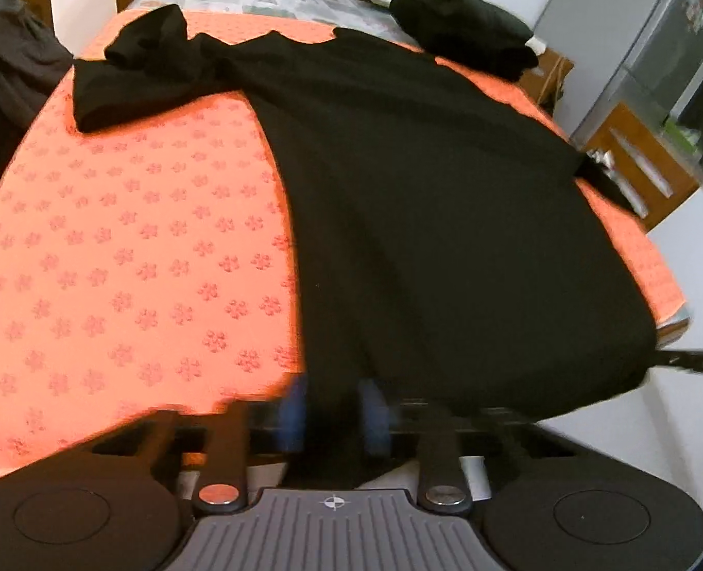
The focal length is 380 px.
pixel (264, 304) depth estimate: 189 mm.
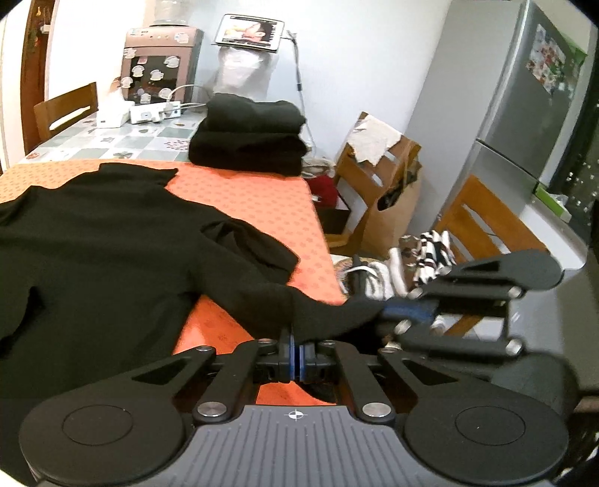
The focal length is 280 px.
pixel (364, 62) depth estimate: 1089 mm.
